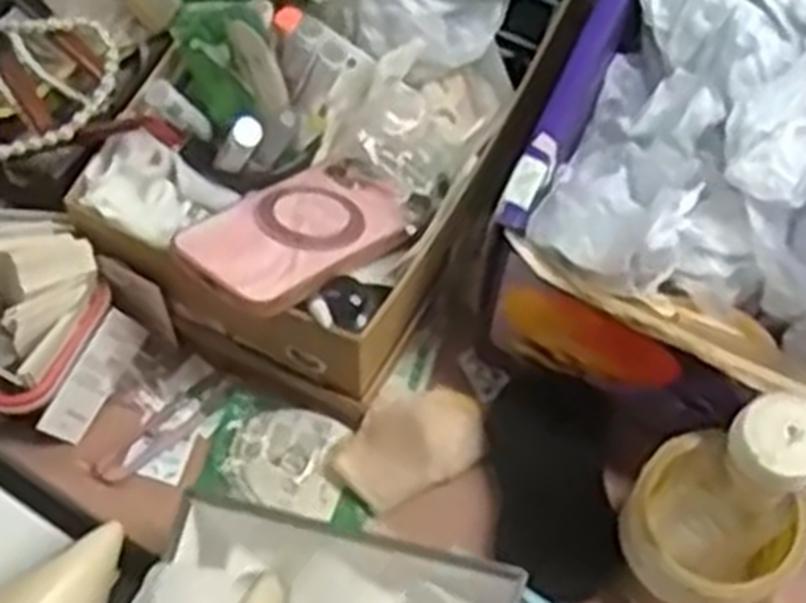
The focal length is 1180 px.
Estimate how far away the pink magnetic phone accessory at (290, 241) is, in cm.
62.5
